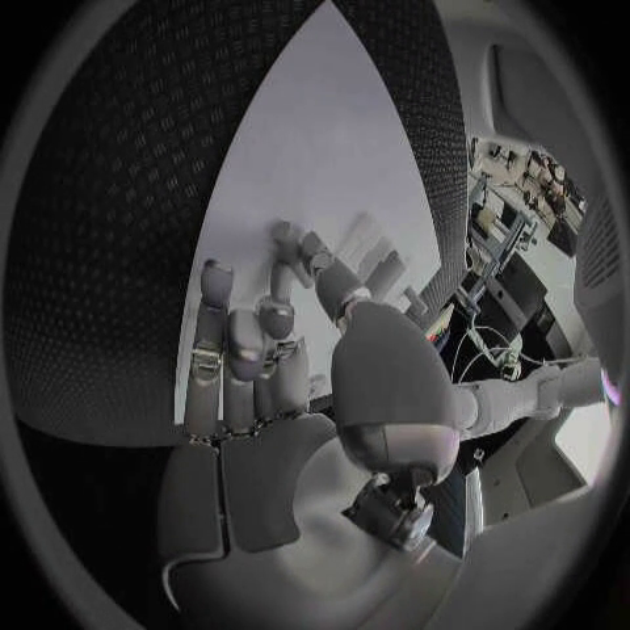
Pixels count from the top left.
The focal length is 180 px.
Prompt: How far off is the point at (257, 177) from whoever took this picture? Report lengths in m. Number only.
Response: 0.088

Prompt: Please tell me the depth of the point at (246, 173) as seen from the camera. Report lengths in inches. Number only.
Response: 3.3

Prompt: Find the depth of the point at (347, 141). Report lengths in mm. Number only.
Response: 94

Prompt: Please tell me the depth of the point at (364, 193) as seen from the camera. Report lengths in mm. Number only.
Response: 125

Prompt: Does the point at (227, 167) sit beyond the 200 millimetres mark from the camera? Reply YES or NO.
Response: NO

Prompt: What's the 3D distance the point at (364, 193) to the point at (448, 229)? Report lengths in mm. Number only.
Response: 225

